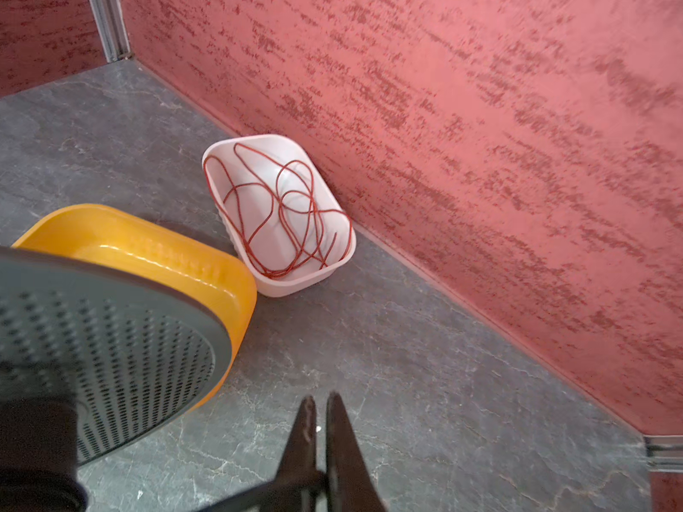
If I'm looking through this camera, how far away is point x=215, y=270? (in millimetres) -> Around 353 mm.
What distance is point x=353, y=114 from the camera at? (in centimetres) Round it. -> Around 41 cm.
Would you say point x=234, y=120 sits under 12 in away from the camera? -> No.
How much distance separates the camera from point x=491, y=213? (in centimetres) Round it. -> Around 41 cm.
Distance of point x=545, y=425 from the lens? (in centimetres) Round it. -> Around 45 cm.
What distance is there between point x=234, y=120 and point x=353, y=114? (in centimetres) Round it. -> Around 26 cm.
